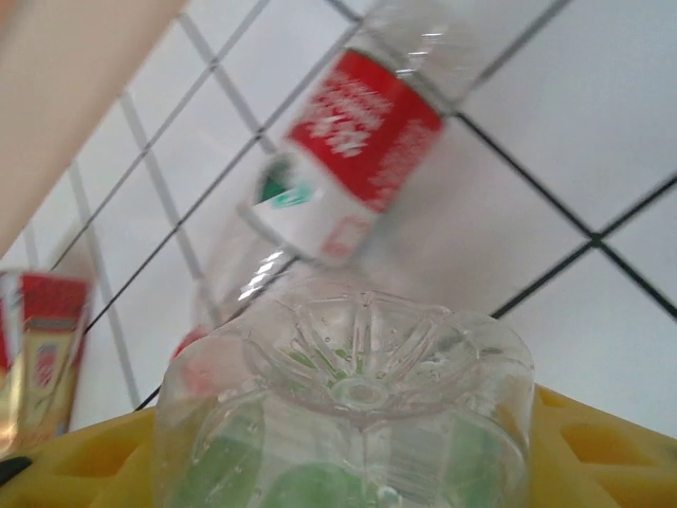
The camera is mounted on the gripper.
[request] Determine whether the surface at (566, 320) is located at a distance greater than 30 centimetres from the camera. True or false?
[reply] False.
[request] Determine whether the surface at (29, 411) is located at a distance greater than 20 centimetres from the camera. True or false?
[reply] True.
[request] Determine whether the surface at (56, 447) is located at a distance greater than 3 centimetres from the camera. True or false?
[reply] True.
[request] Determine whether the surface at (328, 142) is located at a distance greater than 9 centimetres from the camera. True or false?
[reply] True.
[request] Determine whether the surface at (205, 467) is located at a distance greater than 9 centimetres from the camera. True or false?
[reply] False.
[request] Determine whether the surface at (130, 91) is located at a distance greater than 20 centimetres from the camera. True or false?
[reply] True.
